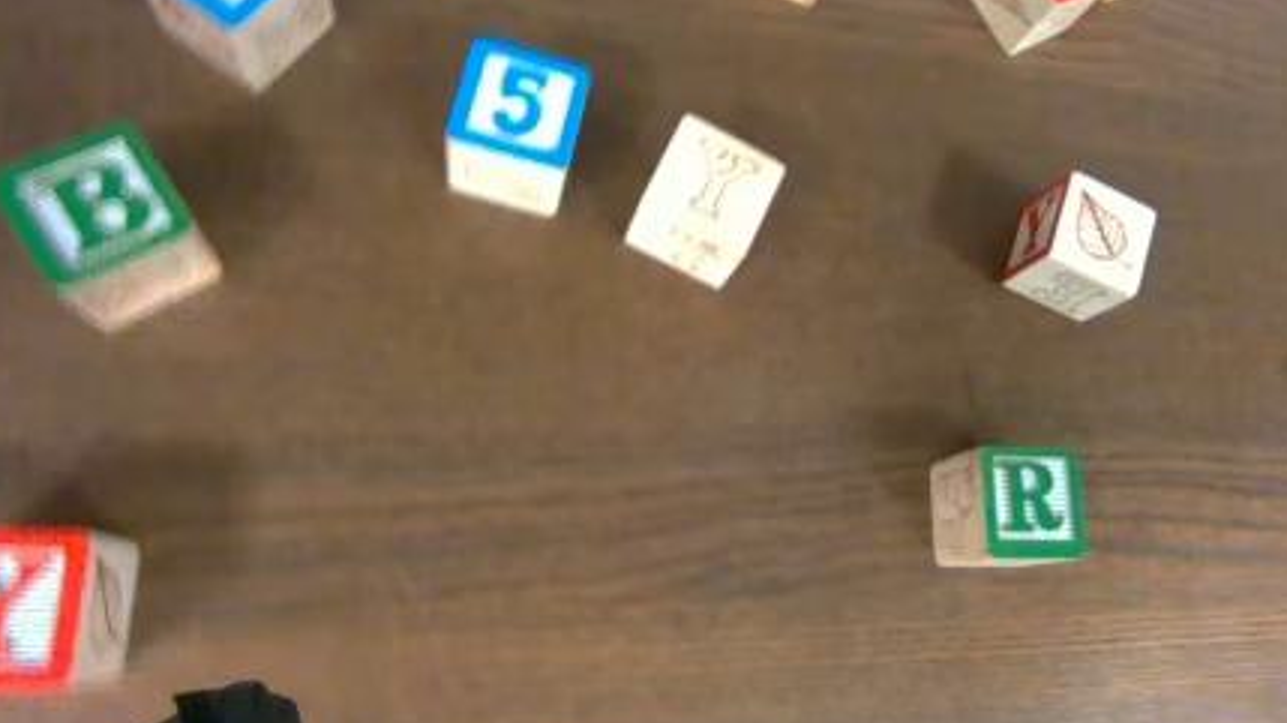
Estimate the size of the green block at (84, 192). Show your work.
True size ≈ 3.0 cm
Endpoints: (61, 146), (122, 266)
Apparent size = √((122 - 61)² + (266 - 146)²) = 135 px
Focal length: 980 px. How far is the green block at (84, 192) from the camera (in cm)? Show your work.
Depth = focal length · true size / apparent size = 980 · 3.0 / 135 = 21.8 cm
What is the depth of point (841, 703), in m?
0.26
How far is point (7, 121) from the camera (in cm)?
23.5
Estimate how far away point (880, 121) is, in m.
0.31
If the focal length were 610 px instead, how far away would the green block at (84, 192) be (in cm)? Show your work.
Depth = focal length · true size / apparent size = 610 · 3.0 / 135 = 13.6 cm
